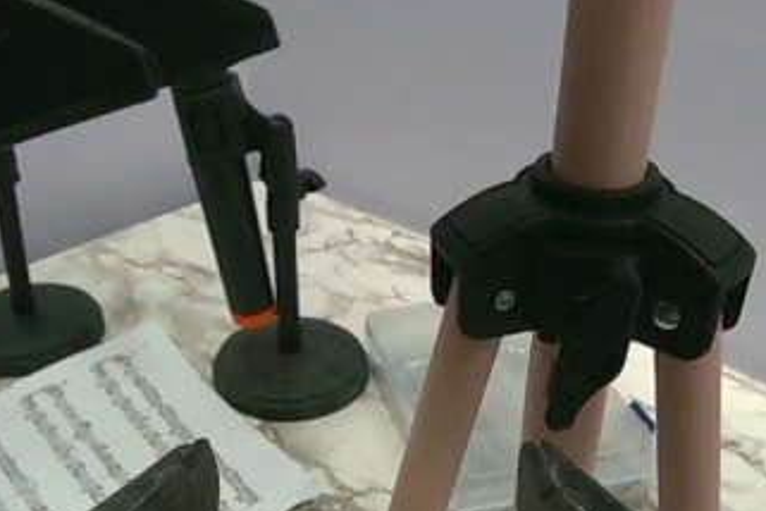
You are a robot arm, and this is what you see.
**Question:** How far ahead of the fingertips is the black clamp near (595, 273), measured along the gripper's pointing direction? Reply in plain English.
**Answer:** Still 4.2 centimetres.

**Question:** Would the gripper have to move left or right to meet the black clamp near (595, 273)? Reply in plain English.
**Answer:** Confirmed: right.

